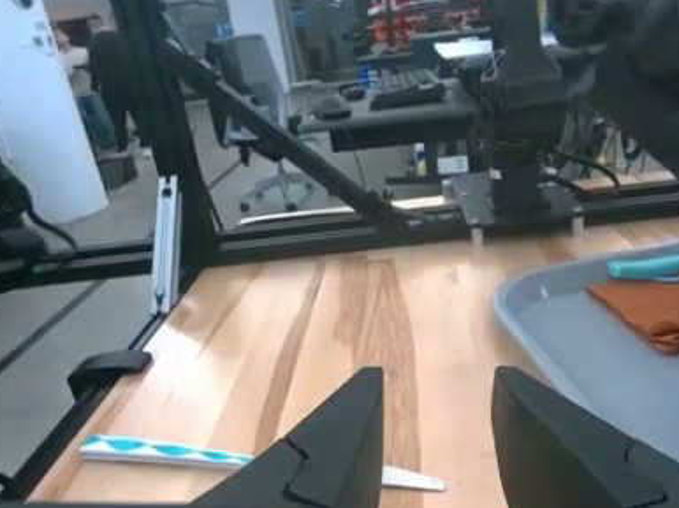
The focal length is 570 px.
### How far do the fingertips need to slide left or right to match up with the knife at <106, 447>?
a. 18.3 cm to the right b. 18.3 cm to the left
b.

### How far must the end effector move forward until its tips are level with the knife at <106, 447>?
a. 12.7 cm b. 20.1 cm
b.

